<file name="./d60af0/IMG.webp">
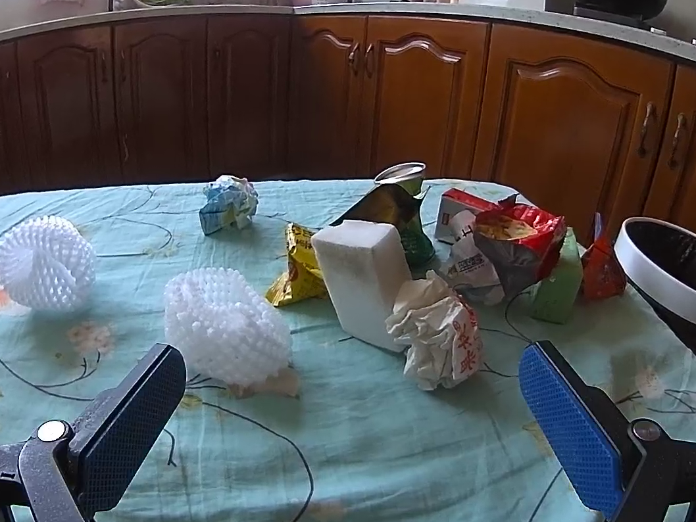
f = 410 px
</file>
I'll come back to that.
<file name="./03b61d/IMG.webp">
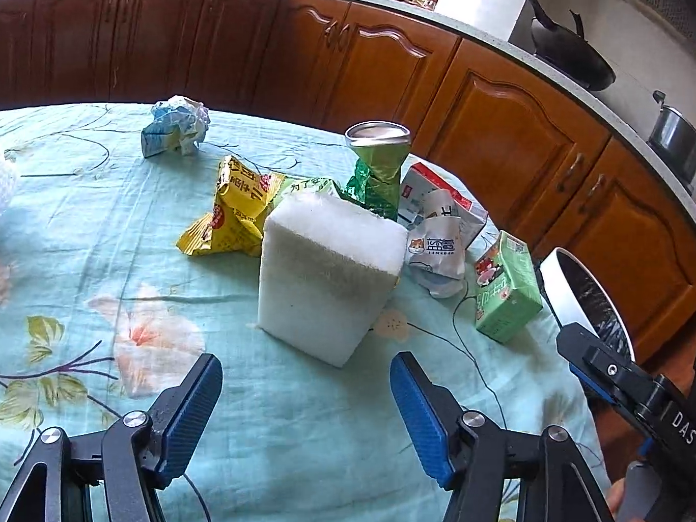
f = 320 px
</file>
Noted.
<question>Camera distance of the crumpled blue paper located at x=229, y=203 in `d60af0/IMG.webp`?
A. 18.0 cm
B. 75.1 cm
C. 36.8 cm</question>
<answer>C.</answer>
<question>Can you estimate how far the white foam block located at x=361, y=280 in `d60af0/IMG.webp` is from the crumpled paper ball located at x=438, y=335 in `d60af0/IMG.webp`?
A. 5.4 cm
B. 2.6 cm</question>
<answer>A.</answer>
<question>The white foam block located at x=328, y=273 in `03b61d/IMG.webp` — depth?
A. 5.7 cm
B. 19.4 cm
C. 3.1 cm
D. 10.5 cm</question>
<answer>D.</answer>
